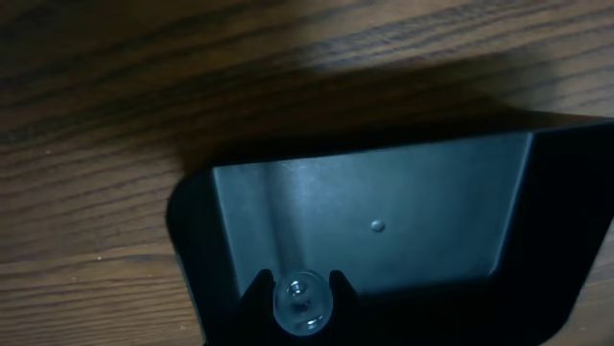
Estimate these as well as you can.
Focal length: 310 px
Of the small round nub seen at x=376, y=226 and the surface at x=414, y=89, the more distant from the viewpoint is the small round nub seen at x=376, y=226.
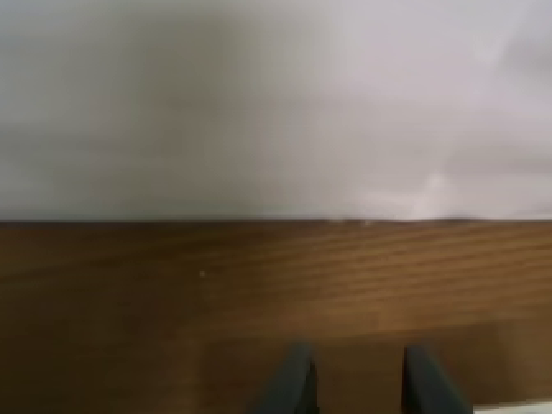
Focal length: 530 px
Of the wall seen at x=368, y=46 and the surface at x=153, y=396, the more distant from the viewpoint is the surface at x=153, y=396.
